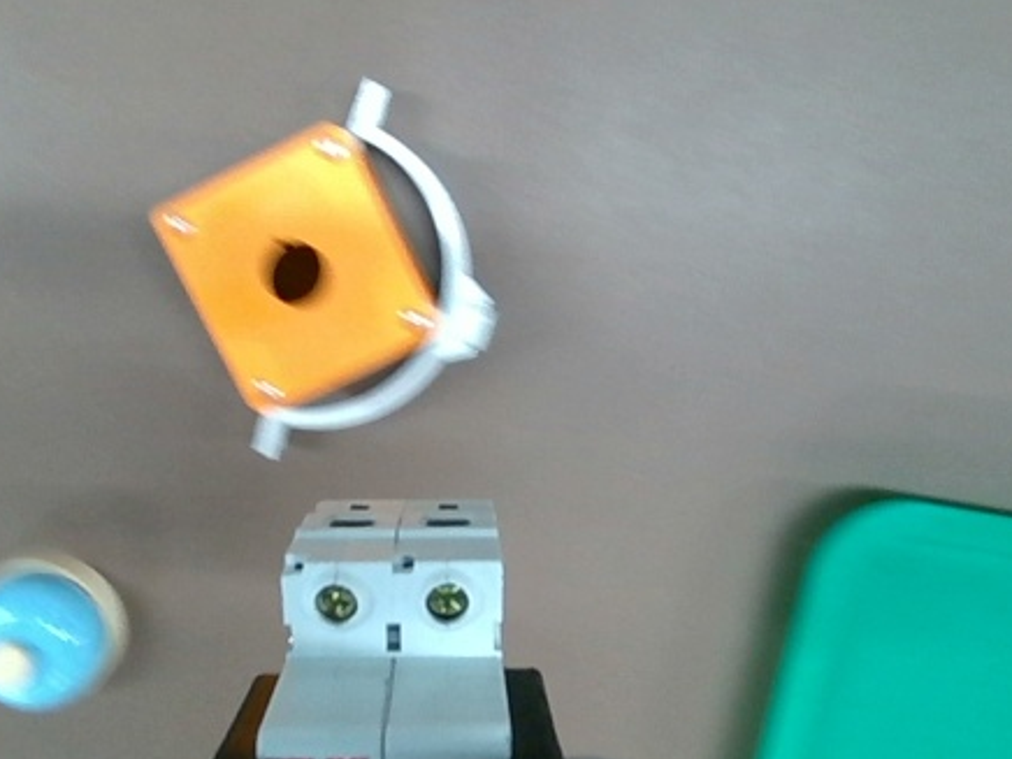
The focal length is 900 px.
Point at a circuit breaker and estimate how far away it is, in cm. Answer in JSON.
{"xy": [393, 692], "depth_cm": 14.0}
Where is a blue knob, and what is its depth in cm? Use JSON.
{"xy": [38, 634], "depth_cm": 36.9}
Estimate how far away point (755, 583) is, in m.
0.391
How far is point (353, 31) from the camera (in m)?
0.350
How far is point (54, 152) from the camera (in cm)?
36.3
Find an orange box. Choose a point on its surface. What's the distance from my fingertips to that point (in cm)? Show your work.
Where the fingertips would meet: at (396, 718), depth: about 16.4 cm
Orange box: at (305, 282), depth: about 31.6 cm
Ahead = object depth - fingertip depth = 31.6 - 16.4 = 15.2 cm
Right of the fingertips: about -4.2 cm
Down from the fingertips: about -9.8 cm
Distance = sqrt(ahead^2 + right^2 + down^2) = sqrt(15.2^2 + (-4.2)^2 + (-9.8)^2) = 18.6 cm
